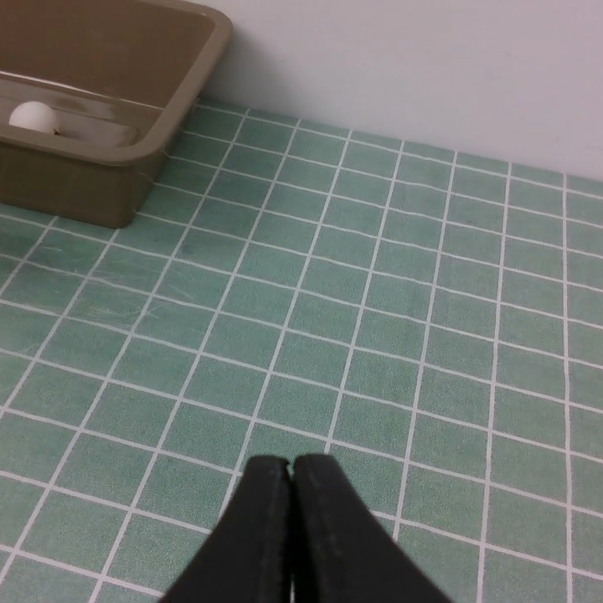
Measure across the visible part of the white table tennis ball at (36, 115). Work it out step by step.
Real span: about 3.6 cm
Edge pixels: (14, 110), (58, 121)
Apparent span = sqrt((58 - 14)^2 + (121 - 110)^2) = 45 px
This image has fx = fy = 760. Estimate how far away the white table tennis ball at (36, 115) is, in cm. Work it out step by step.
Distance = focal length * real span / apparent span = 760 * 3.6 / 45 = 60.8 cm
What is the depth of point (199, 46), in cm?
65.2
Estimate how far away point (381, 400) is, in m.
0.493
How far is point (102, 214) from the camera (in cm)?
56.7
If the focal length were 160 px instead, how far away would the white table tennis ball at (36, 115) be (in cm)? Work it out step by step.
Distance = focal length * real span / apparent span = 160 * 3.6 / 45 = 12.8 cm
